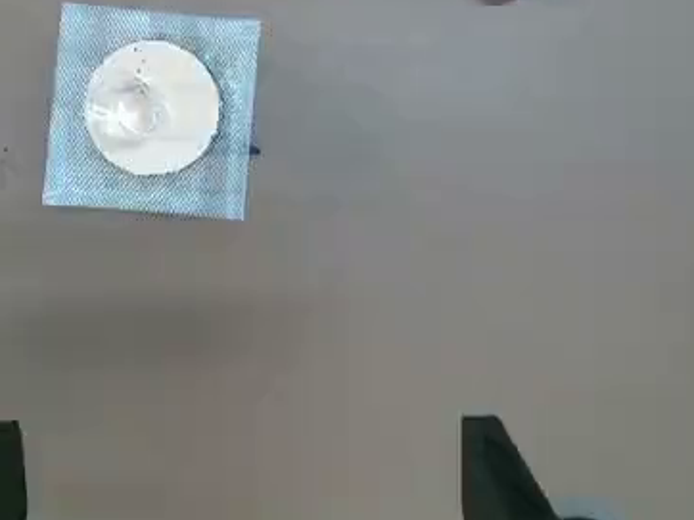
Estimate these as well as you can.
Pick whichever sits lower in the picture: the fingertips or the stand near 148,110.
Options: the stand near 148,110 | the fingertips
the fingertips
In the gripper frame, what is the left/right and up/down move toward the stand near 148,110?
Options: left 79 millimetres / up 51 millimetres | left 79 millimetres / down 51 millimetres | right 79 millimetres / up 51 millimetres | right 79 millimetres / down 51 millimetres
left 79 millimetres / up 51 millimetres
